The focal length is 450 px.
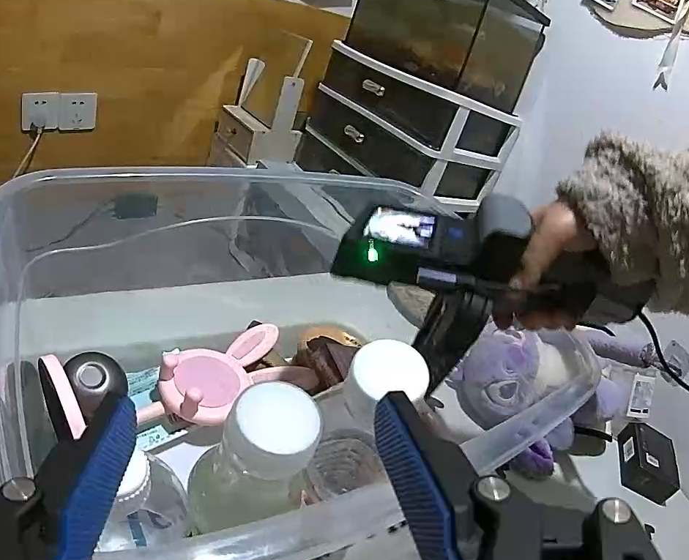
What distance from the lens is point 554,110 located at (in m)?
0.69

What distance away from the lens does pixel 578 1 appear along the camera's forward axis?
1.961 ft

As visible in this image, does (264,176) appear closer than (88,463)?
No

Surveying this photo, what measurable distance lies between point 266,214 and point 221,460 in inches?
8.82

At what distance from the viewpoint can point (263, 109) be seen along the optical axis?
0.91 m

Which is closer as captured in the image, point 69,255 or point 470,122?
point 69,255

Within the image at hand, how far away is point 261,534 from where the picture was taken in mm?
124

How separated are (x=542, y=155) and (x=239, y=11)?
0.70 m

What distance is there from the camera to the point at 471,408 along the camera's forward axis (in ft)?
1.70

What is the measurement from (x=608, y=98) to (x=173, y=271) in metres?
0.71

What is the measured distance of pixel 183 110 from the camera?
3.048ft

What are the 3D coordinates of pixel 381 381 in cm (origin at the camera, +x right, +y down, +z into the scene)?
(1.5, 3.7, 16.5)

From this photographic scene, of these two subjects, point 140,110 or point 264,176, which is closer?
point 264,176

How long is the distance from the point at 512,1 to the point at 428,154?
0.29 m

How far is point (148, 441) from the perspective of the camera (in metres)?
0.30

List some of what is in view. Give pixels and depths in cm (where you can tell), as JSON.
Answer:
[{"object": "pink bunny mirror", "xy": [208, 376]}, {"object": "purple plush", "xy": [512, 383], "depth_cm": 47.8}, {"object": "glass tank", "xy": [447, 31]}, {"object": "small black box", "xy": [648, 460]}]

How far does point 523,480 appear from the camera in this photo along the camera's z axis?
45.3cm

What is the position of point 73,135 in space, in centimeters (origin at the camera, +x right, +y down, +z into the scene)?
(-57.3, -32.2, 81.0)
